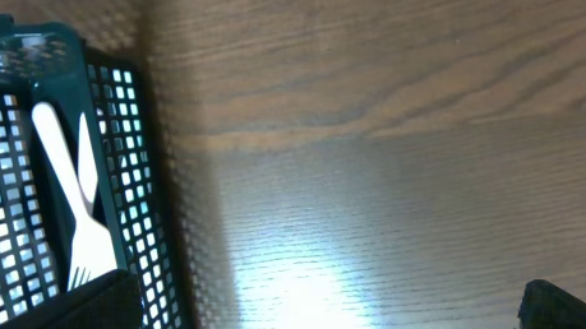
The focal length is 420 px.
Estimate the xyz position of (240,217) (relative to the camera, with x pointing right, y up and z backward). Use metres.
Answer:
(-0.041, -0.043, -0.342)

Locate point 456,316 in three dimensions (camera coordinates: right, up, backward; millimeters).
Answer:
(128, -119, -314)

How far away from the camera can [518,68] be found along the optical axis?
28.1 centimetres

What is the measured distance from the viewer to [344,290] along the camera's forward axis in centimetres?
33.1

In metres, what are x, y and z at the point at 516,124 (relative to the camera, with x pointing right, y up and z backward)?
(0.162, 0.029, -0.286)

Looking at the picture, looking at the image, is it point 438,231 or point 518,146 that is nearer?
point 518,146

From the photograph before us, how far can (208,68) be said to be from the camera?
332mm

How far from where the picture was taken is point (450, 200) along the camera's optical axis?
30.4 centimetres

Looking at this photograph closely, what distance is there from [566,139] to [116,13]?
35.9cm

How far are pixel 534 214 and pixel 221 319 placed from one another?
0.264 metres

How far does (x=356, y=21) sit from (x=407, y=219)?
0.508 ft

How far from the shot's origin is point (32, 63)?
31.4 cm

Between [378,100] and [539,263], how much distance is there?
6.75 inches

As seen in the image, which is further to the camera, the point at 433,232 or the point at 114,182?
the point at 433,232

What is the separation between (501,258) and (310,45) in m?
0.216

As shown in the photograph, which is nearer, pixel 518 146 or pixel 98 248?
pixel 518 146

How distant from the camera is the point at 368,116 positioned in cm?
30.9

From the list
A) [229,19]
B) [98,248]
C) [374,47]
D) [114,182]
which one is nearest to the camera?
[114,182]

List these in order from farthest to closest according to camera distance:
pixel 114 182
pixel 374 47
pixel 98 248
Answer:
pixel 98 248
pixel 374 47
pixel 114 182

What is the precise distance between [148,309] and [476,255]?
0.242 meters

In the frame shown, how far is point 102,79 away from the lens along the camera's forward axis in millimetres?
283

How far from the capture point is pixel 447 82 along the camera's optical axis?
29.3 cm

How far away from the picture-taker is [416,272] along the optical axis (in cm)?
31.6
